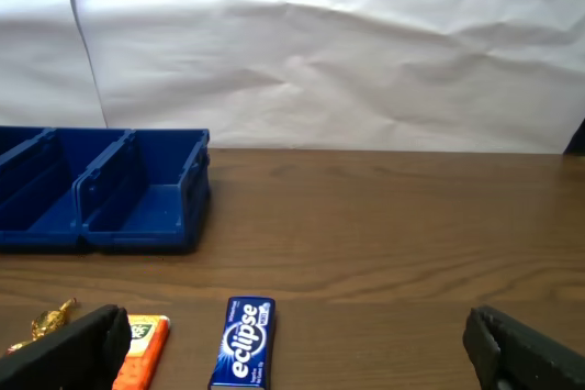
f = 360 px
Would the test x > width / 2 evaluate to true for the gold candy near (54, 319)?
no
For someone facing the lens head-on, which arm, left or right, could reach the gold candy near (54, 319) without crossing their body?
right
